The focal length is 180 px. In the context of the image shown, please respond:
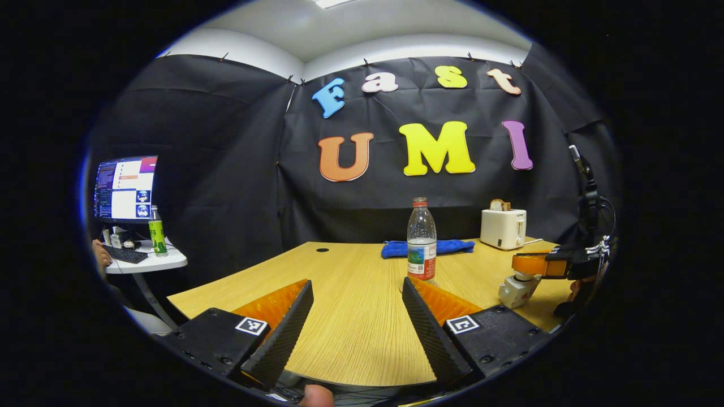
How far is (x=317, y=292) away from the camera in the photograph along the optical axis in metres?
0.336

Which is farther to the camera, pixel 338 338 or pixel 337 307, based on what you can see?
pixel 337 307

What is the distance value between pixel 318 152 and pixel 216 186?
553 millimetres

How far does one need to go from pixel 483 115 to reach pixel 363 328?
1.039 metres

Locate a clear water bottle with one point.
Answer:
(421, 240)

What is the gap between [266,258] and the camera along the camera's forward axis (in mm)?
797

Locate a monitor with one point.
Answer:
[125, 188]

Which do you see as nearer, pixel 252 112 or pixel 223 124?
pixel 223 124

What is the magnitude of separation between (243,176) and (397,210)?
29.59 inches

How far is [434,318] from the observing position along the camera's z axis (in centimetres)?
8.1

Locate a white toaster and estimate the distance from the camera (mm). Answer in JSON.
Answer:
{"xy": [503, 228], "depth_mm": 477}

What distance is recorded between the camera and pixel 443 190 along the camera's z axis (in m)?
0.692

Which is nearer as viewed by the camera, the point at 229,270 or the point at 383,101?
the point at 229,270

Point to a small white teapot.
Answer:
(516, 291)

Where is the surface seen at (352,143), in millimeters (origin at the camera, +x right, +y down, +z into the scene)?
(-45, -355, 834)

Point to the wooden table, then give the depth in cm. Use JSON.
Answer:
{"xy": [350, 333], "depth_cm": 20.0}

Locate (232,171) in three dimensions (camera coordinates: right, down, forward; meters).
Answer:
(-0.613, -0.196, 0.689)

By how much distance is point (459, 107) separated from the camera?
0.672 meters

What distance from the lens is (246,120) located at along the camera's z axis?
73.3cm

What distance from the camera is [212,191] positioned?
23.67 inches

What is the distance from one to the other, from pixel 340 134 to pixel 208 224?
31.77 inches

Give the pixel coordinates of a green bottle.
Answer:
(157, 238)

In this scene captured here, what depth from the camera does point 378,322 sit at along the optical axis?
0.226 m
